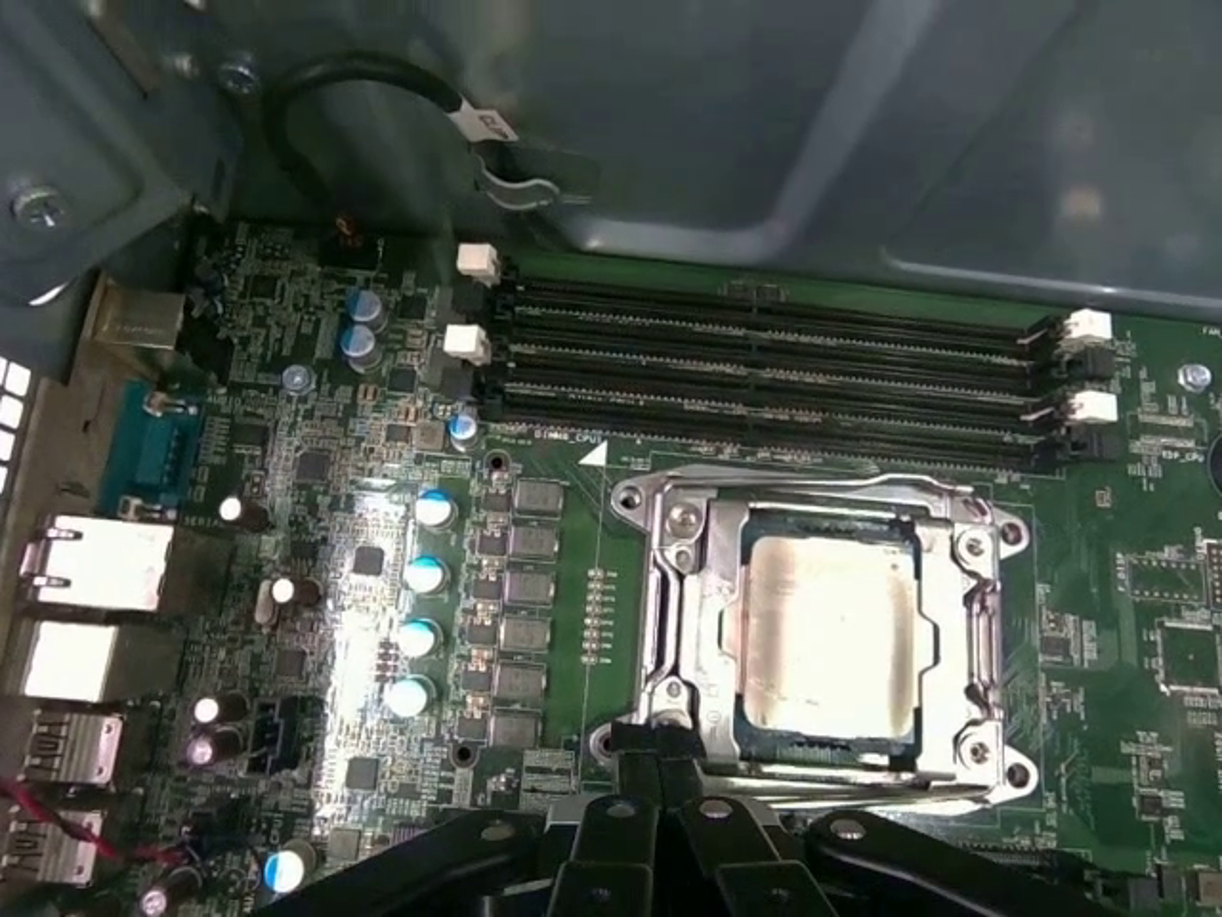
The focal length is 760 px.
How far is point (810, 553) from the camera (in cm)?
17.5
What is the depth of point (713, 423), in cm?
18.6
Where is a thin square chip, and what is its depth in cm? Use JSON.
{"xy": [537, 497], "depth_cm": 17.4}
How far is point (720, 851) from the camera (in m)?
0.096
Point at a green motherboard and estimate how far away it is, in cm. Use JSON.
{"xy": [1114, 593], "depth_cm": 18.5}
